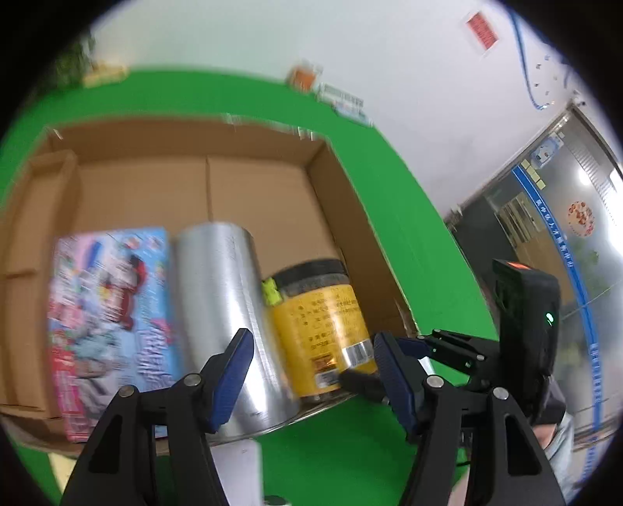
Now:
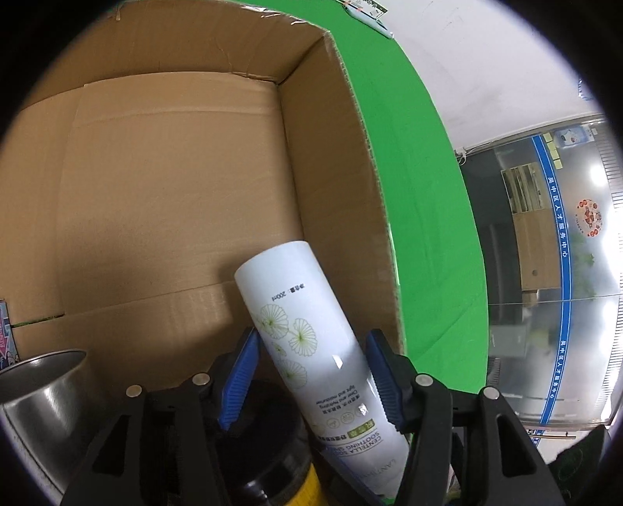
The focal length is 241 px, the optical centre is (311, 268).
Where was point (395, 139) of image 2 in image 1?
[378, 196]
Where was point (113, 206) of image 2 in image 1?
[241, 216]
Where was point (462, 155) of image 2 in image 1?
[458, 211]
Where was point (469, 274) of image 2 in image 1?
[457, 281]
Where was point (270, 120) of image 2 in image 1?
[307, 188]
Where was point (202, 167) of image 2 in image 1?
[281, 207]
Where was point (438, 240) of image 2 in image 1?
[421, 255]
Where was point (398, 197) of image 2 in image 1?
[385, 229]
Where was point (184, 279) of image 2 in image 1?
[278, 251]
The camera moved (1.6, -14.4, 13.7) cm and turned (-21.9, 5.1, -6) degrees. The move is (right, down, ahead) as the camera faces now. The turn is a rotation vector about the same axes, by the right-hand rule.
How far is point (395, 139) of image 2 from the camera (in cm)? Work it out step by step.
Same point in image 1: (378, 196)
Lens distortion: too large to triangulate
Depth by eye ~ 29.2 cm
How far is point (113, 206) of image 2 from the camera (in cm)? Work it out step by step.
Same point in image 1: (241, 216)
Lens distortion: too large to triangulate
Depth by eye ~ 10.3 cm
